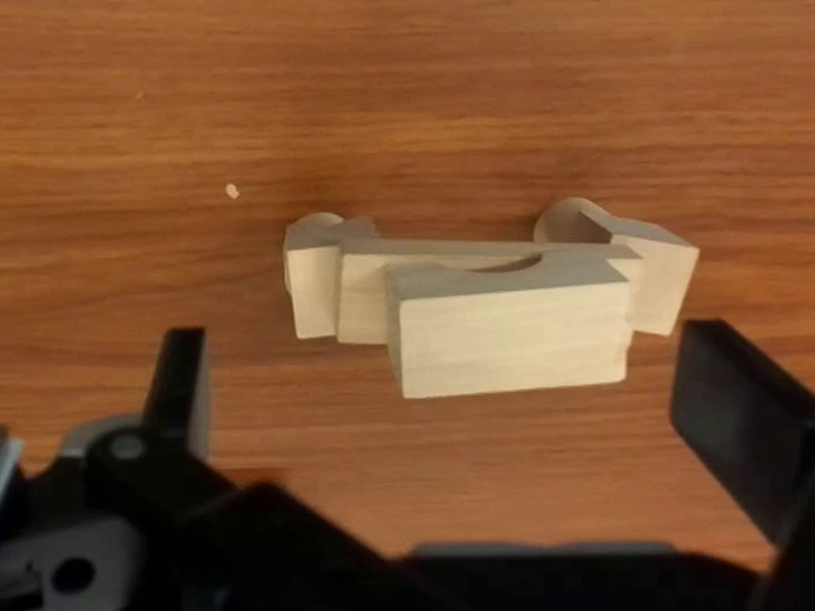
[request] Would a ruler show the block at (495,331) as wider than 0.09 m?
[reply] No.
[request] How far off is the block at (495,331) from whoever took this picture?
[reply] About 26.0 cm.
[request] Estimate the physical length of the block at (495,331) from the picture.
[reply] About 7.2 cm.
